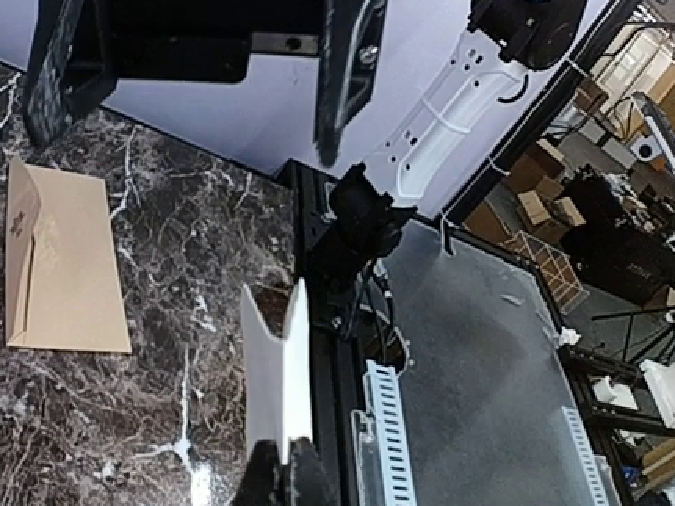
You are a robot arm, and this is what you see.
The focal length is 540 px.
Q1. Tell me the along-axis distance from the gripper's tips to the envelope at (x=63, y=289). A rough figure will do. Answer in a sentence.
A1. In the pointing direction, the distance still to close between the jaws and the envelope at (x=63, y=289) is 0.30 m.

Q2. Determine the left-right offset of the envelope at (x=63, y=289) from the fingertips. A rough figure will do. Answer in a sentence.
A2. The left/right gap between the gripper fingers and the envelope at (x=63, y=289) measures 0.19 m left.

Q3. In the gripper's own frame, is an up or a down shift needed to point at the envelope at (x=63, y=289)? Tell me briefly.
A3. Shift down.

